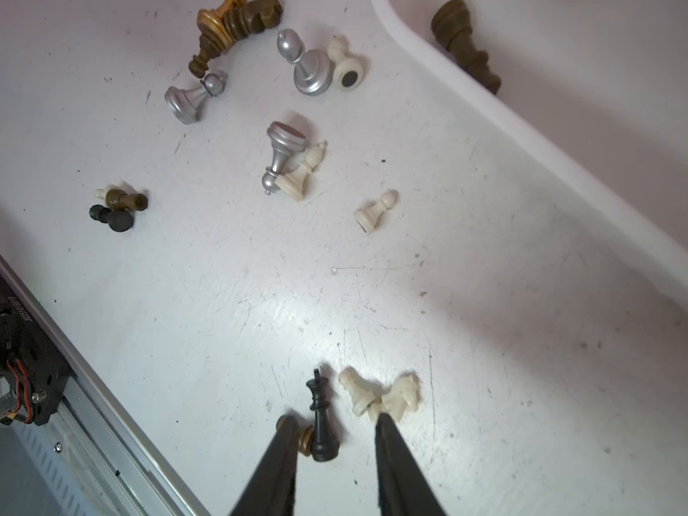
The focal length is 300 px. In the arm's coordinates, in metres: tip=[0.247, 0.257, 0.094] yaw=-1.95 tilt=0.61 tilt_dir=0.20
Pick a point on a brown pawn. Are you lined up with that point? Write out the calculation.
Brown pawn: pixel (450, 22)
Where the gripper would land, going straight down: (394, 357)
Error right in the image ≈ 0.032 m
Error up in the image ≈ 0.165 m
Image right, in the arm's axes = (cos(yaw), sin(yaw)) = (cos(-1.95), sin(-1.95)) = (-0.370, -0.929)
Image up, in the arm's axes = (-sin(yaw), cos(yaw)) = (0.929, -0.370)
Move = error right × image right + error up × image up = 0.032 × (-0.370, -0.929) + 0.165 × (0.929, -0.370) = (0.141, -0.091) m
New position = tip + move = (0.247, 0.257) + (0.141, -0.091) = (0.388, 0.166) m
Length of the move = √(0.141² + (-0.091)²) = 0.168 m
Lined up (within 0.02 m)? 0.168 ≥ 0.02, so no
